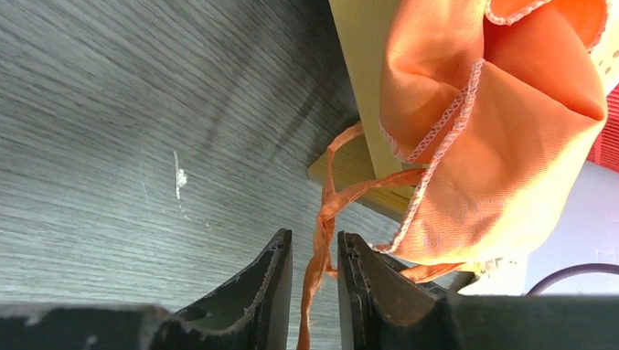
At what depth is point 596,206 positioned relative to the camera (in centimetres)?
75.8

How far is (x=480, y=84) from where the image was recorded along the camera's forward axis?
10.9 cm

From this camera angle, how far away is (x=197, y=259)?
8.16 inches

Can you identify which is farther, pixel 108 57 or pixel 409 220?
pixel 108 57

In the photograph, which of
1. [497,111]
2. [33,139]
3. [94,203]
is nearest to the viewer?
[497,111]

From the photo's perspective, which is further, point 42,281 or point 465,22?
point 42,281

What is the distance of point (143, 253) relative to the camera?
18.4cm

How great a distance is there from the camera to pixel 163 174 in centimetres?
17.7

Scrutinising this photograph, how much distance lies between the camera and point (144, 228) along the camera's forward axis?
0.18 metres

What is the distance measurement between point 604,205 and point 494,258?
2.702ft

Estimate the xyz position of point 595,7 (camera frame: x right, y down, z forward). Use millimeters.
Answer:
(83, -48, 111)

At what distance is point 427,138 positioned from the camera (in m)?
0.13

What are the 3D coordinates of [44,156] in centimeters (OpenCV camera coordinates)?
(-9.3, -0.6, 14.3)

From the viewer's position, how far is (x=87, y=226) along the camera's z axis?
16.1cm

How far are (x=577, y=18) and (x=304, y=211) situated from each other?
0.18 m

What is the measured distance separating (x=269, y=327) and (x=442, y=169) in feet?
0.21

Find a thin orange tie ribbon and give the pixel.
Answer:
(324,211)

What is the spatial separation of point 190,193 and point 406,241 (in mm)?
111
